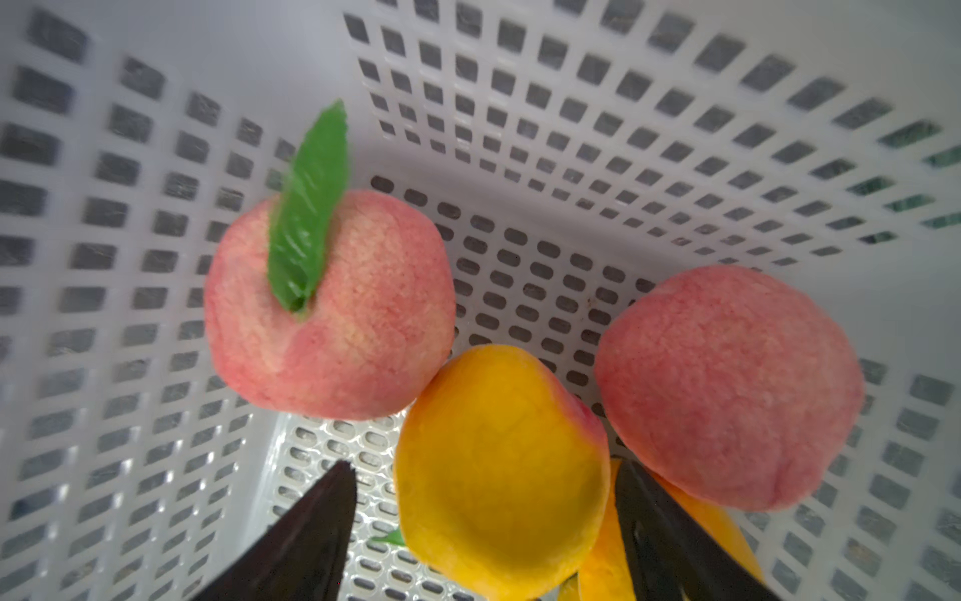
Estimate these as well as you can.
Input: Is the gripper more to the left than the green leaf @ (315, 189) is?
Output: No.
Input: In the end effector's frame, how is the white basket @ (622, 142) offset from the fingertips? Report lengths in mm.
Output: It's 40 mm right, 80 mm up and 43 mm forward.
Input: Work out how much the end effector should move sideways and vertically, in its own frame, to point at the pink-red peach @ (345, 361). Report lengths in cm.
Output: You'd move 3.6 cm left and 3.5 cm up.
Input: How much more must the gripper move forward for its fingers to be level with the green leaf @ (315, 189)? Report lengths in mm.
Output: The green leaf @ (315, 189): 21 mm.
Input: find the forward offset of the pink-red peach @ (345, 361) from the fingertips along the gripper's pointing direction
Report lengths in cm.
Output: Approximately 0.6 cm.
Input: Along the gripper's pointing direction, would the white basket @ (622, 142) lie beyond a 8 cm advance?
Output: No.
